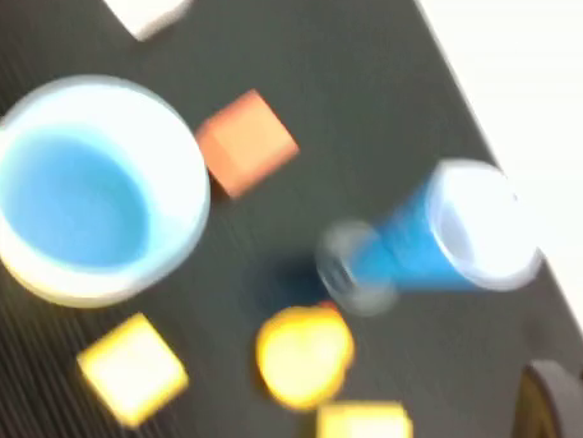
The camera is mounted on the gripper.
Depth reading at the surface at (125, 331)? Answer in mm.
~431 millimetres
How much distance separates the camera from the surface at (203, 424)? Answer in mm.
~439 millimetres
Any idea how far the surface at (81, 68) is from the surface at (125, 331)? Answer in mm.
~158 millimetres
Give the 3D distance separating the surface at (265, 21) and the surface at (536, 90). Answer in mm.
~215 millimetres
